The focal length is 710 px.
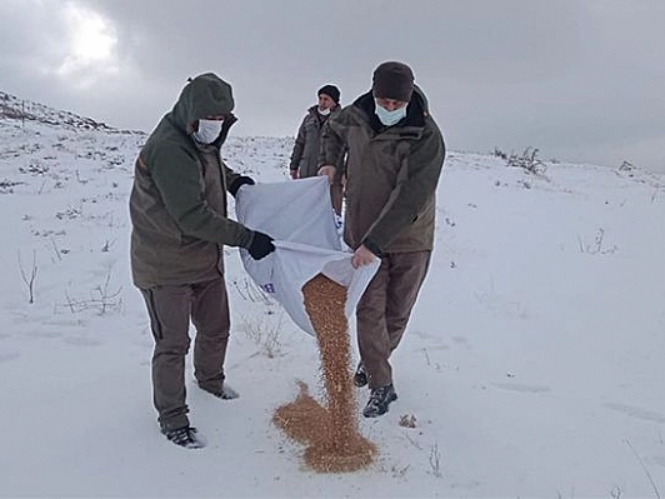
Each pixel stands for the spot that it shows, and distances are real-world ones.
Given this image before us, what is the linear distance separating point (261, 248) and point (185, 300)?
0.48 metres

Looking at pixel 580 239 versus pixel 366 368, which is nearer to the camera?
pixel 366 368

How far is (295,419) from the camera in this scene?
12.0ft

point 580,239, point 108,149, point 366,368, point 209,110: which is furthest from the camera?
point 108,149

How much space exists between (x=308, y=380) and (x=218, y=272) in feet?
3.07

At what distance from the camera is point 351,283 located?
11.8ft

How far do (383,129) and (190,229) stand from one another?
3.69ft

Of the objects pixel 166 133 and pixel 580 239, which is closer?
pixel 166 133

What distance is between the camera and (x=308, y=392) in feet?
13.2

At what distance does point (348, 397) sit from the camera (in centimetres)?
339

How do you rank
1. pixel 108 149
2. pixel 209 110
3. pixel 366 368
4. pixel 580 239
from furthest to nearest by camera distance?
1. pixel 108 149
2. pixel 580 239
3. pixel 366 368
4. pixel 209 110

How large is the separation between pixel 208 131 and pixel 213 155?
18cm

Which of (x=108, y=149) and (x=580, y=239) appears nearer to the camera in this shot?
(x=580, y=239)

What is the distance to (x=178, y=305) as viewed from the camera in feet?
11.5

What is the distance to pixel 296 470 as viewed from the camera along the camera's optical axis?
3217mm

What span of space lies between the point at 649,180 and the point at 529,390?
14.8 metres

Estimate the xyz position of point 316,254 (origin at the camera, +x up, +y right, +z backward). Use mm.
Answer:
(-25, -78, -3583)

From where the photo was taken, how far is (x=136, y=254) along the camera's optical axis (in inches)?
137

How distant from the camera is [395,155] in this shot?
3662 millimetres

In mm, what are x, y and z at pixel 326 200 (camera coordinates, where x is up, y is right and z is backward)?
(259, -30, -3799)

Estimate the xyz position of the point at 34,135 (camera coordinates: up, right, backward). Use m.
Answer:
(2.79, -7.31, -17.67)

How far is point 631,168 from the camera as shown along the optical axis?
21.3m

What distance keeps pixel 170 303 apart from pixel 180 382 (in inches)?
15.5
